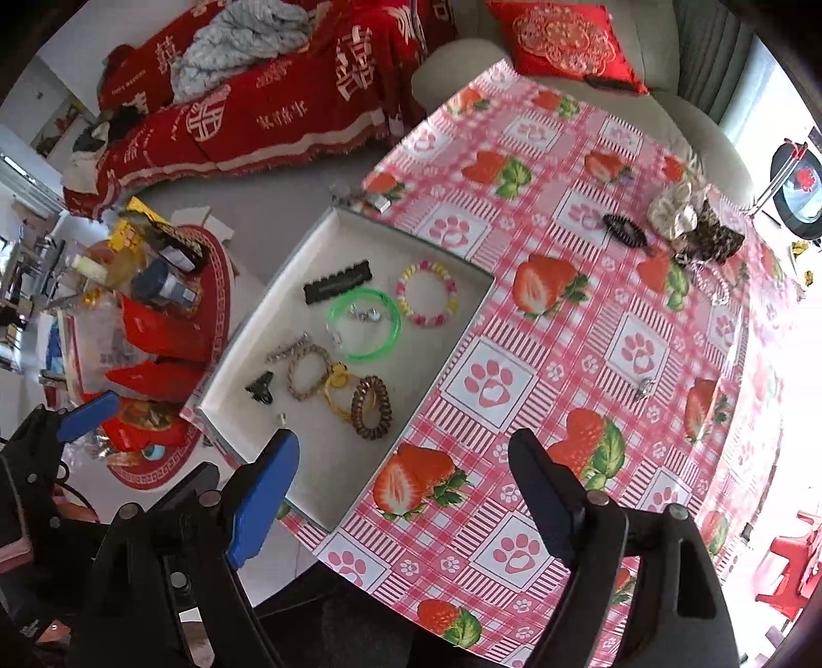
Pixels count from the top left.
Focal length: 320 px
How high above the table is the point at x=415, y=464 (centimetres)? Its height is 0.0 cm.
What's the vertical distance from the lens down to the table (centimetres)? It's 30.9 cm up.
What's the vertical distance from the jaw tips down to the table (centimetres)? I'd estimate 17.7 cm.
